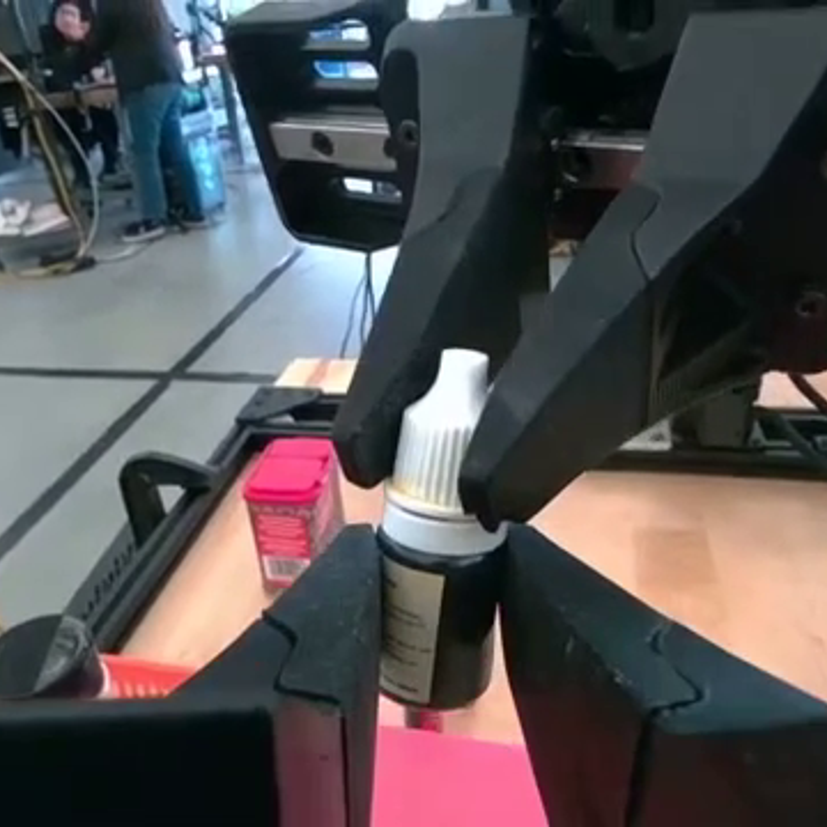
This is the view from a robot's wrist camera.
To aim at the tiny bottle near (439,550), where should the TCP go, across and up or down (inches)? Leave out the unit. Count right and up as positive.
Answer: -0.1, +0.3
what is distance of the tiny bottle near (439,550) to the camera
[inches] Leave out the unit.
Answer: 3.7
